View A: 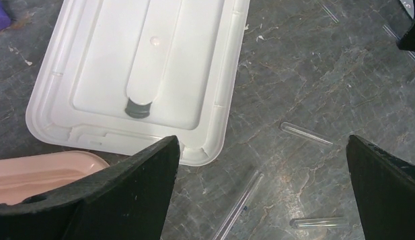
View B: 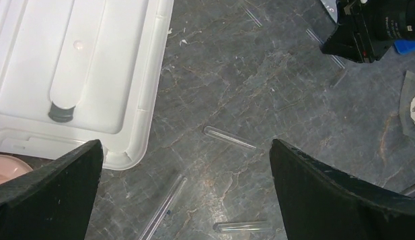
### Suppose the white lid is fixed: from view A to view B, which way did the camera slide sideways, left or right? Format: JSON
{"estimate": "right"}

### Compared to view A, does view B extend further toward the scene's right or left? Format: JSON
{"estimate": "right"}

